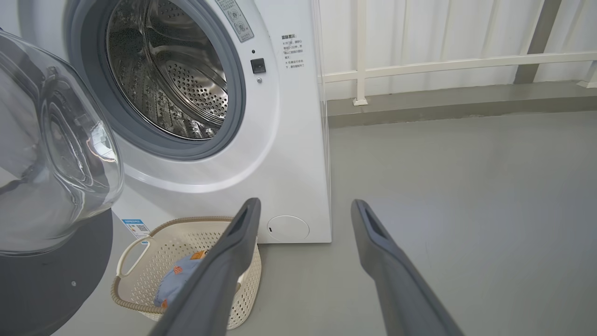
Between the point at (333, 112) and the point at (139, 90), the lens is nearest to the point at (139, 90).
The point at (333, 112) and the point at (283, 15) are 835 mm apart.
In the depth comparison of the point at (142, 40) and the point at (468, 116), the closer one is the point at (142, 40).
The camera is separated from the point at (84, 53) by 383 mm.
